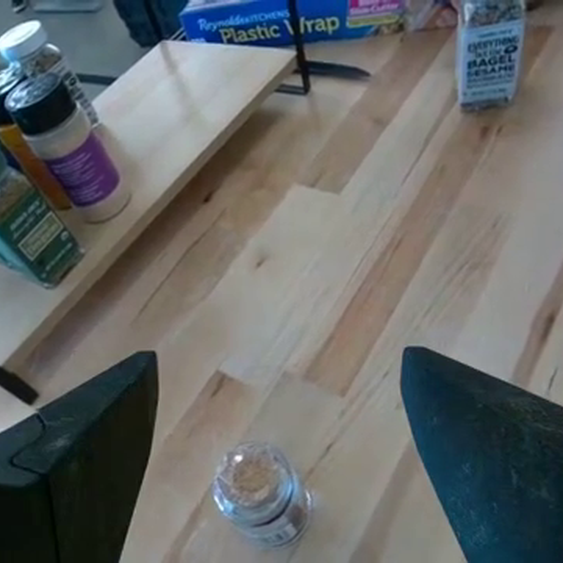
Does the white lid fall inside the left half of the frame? yes
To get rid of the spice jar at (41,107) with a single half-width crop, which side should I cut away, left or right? left
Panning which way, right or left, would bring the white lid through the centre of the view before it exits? left
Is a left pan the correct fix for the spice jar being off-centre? yes
